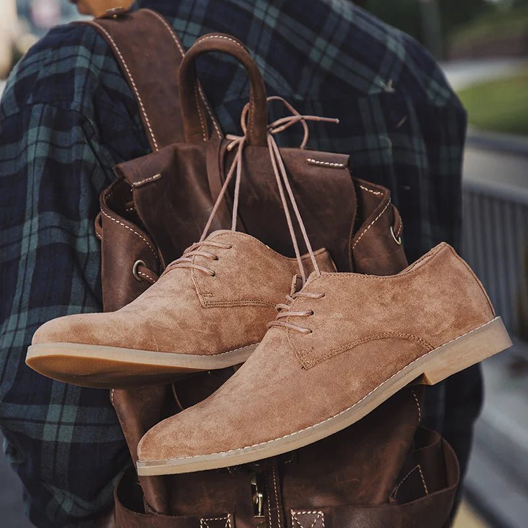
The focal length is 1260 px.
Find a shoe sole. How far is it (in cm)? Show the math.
Position in the image: (351, 415)
Edges: (140, 473), (507, 336)
Apparent span = sqrt((507 - 140)**2 + (473 - 336)**2) = 392 px
Actual span ~ 29.2 cm
Depth = focal length * actual span / apparent span = 1260 * 29.2 / 392 = 93.9 cm
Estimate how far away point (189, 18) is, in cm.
116.0
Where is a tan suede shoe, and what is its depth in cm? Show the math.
Position in the image: (332, 362)
Edges: (137, 468), (480, 286)
Apparent span = sqrt((480 - 137)**2 + (468 - 286)**2) = 388 px
Actual span ~ 28.5 cm
Depth = focal length * actual span / apparent span = 1260 * 28.5 / 388 = 92.6 cm
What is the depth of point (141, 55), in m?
1.107
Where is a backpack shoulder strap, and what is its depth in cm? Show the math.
Position in the image: (150, 70)
Edges: (121, 8), (182, 141)
Apparent span = sqrt((182 - 121)**2 + (141 - 8)**2) = 146 px
Actual span ~ 12.8 cm
Depth = focal length * actual span / apparent span = 1260 * 12.8 / 146 = 110.5 cm
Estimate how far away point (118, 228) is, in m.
0.981
